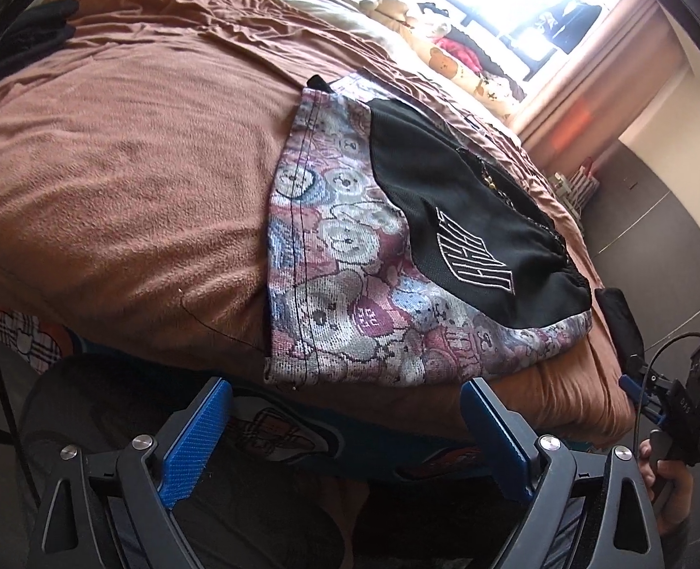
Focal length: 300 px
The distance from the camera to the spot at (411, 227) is 20 cm.
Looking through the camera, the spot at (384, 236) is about 17 cm away.
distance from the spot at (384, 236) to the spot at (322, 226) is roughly 4 cm
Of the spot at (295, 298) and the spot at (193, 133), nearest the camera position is the spot at (295, 298).
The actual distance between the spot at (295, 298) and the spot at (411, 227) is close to 11 cm.
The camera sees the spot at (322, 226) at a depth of 16 cm.
